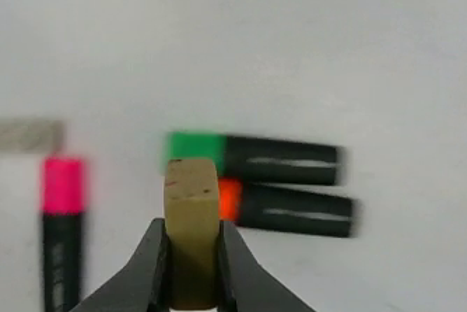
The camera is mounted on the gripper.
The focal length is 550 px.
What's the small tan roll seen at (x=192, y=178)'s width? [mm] 12 mm
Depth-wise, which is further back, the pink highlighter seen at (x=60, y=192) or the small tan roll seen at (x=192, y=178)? The pink highlighter
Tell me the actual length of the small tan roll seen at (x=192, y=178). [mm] 40 mm
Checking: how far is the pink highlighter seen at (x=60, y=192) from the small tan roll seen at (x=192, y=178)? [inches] 8.1 in
